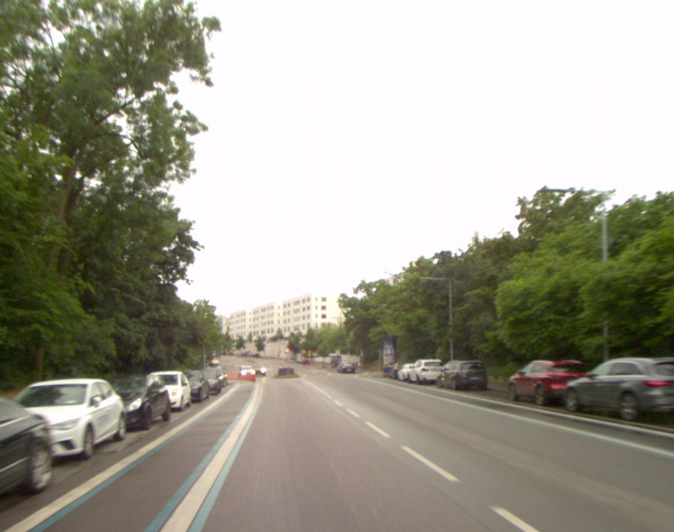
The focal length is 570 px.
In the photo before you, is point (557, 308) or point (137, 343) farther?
point (137, 343)

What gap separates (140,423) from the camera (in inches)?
537

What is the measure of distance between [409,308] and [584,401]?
1691 inches

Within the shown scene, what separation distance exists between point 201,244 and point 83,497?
132ft

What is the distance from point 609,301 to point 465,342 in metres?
27.5

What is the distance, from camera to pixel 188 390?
836 inches

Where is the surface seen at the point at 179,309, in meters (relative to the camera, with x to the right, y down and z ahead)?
(-13.38, 3.63, 47.13)

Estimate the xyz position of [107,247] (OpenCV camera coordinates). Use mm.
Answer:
(-14540, -1138, 35422)

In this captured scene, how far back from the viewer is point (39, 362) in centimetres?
2565

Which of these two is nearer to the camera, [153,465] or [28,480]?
[28,480]

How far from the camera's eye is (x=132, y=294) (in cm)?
4208

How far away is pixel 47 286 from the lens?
75.2 ft

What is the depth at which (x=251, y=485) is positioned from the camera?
757 centimetres

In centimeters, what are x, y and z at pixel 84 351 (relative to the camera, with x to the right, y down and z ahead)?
(-1340, 440, 2867)

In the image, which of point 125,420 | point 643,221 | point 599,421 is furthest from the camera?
point 643,221

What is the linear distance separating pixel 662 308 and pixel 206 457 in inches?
622

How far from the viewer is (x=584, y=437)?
12561 mm

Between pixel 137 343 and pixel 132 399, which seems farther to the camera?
pixel 137 343

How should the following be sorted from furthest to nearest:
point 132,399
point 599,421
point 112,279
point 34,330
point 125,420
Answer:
point 112,279, point 34,330, point 599,421, point 132,399, point 125,420

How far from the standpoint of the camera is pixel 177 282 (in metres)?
46.0

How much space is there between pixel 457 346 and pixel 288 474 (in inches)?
1631

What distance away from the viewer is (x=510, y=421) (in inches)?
616

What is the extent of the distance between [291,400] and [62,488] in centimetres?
1753
